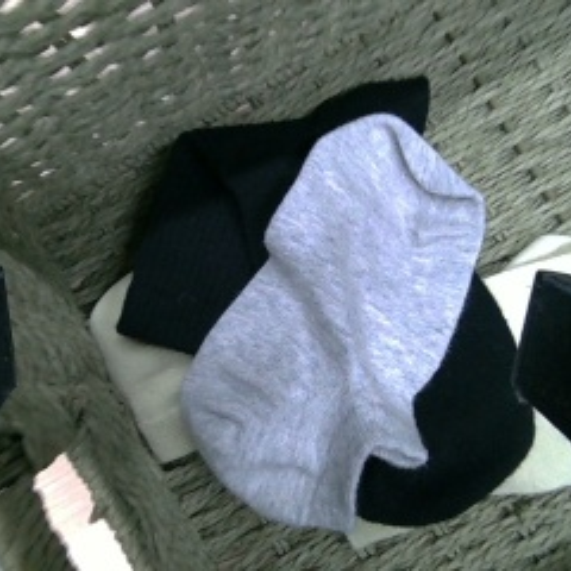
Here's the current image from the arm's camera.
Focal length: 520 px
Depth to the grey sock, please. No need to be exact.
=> 6 inches.
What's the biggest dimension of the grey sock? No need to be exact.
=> 5 inches.
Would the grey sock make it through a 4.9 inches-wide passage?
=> Yes.
